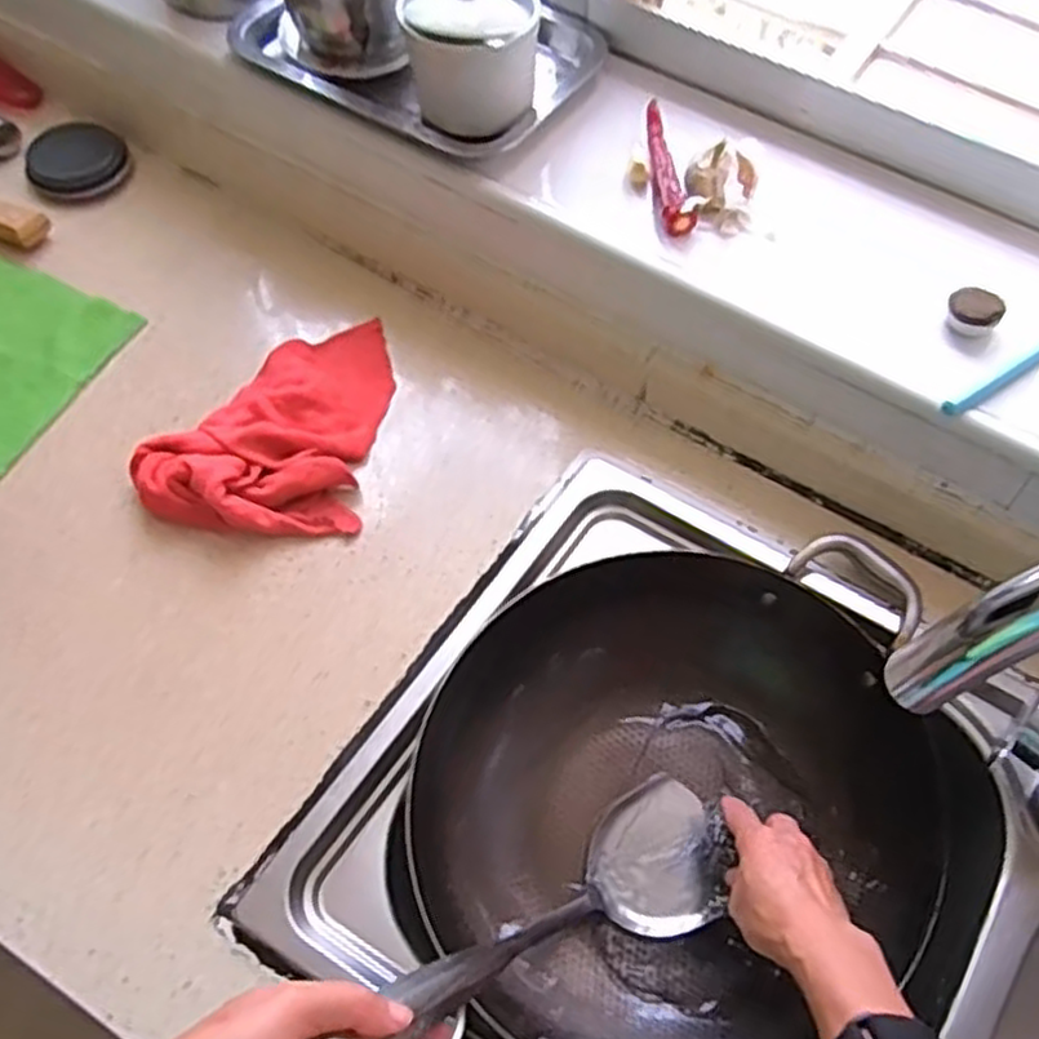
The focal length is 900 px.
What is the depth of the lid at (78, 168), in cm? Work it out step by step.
Opposite edges: (24, 163), (133, 163)
Actual size ≈ 9.2 cm
Apparent size = 133 - 24 = 109 px
Depth = focal length × actual size / apparent size = 900 × 9.2 / 109 = 76.0 cm
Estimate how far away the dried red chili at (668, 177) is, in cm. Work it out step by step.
Opposite edges: (646, 108), (689, 235)
Actual size ≈ 9.4 cm
Apparent size = √((689 - 646)² + (235 - 108)²) = 134 px
Depth = focal length × actual size / apparent size = 900 × 9.4 / 134 = 63.1 cm
